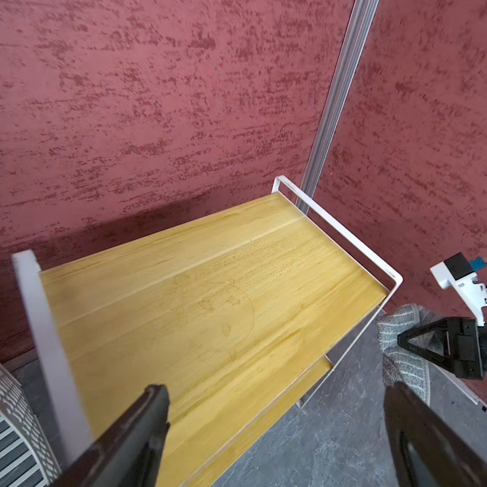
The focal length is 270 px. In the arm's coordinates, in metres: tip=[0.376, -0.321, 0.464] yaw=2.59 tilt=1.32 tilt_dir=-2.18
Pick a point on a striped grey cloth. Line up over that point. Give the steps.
Striped grey cloth: pixel (405, 367)
Spot straight below the gripper: (237, 475)
Offset right in the picture ≈ 0.237 m
Offset up in the picture ≈ 0.141 m
Picture right, in the arm's axes = (cos(yaw), sin(yaw)) = (cos(2.59), sin(2.59)) = (-0.852, 0.524)
Picture up, in the arm's axes = (-sin(yaw), cos(yaw)) = (-0.524, -0.852)
Move = offset right · picture right + offset up · picture up = 0.237 · (-0.852, 0.524) + 0.141 · (-0.524, -0.852) = (-0.276, 0.004) m
Target = tip + move = (0.376, -0.321) + (-0.276, 0.004) = (0.100, -0.317) m
Distance to move = √((-0.276)² + 0.004²) = 0.276 m
Lined up to begin with (within 0.02 m)? 0.276 ≥ 0.02, so no
